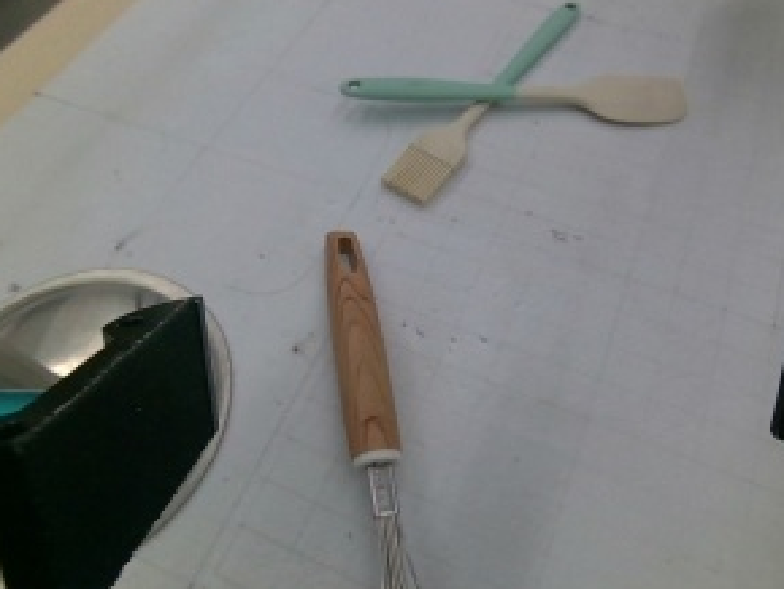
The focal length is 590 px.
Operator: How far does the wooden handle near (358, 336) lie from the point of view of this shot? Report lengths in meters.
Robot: Estimated at 0.261 m.
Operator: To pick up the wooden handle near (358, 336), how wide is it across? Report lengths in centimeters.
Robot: Just about 2.0 cm.
